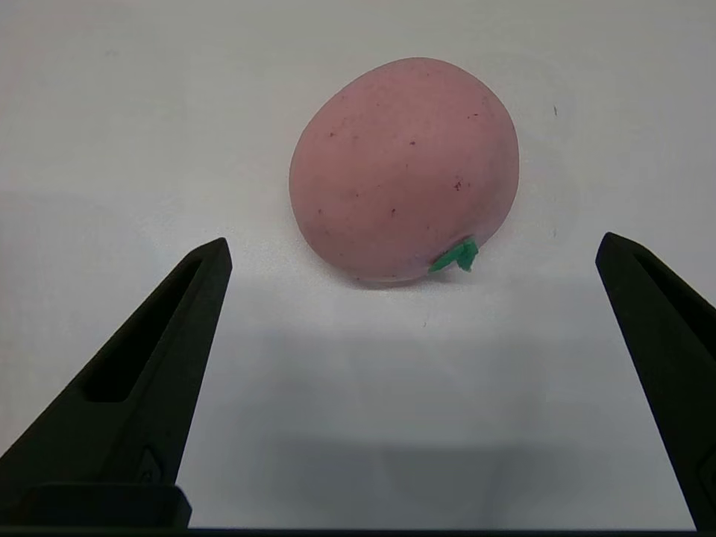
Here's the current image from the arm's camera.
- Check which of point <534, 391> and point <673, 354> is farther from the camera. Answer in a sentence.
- Of point <534, 391> and point <673, 354>, the one sitting further away is point <534, 391>.
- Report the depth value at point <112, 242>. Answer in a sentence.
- Measured from the camera, point <112, 242> is 151 mm away.
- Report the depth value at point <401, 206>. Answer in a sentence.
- Measured from the camera, point <401, 206> is 118 mm away.
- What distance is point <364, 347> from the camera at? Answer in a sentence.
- Looking through the camera, point <364, 347> is about 149 mm away.
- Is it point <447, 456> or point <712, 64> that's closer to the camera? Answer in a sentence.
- Checking point <447, 456> against point <712, 64>, the one with less depth is point <447, 456>.
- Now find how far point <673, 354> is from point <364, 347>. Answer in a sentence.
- Going straight from point <364, 347> to point <673, 354> covers 83 mm.
